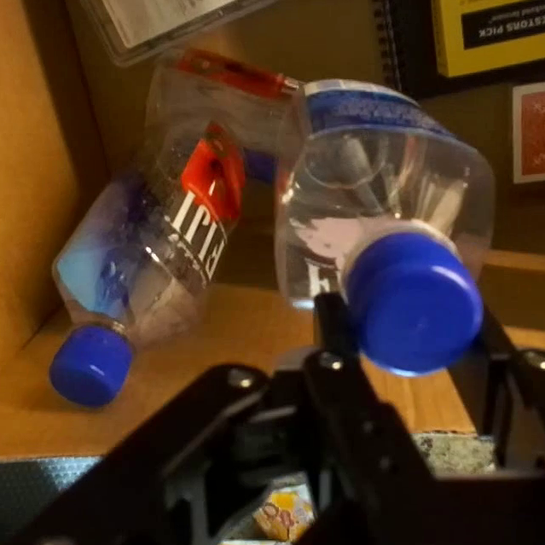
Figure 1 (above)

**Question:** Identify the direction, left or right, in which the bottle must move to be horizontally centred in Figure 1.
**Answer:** Right

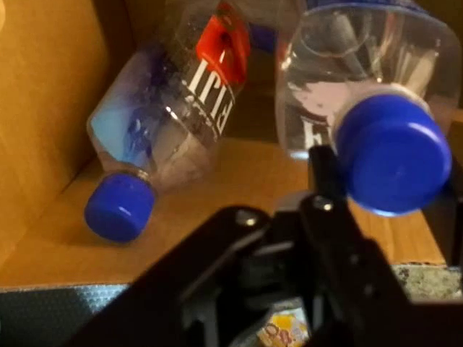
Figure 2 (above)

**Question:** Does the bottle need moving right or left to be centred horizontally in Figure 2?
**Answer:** Right

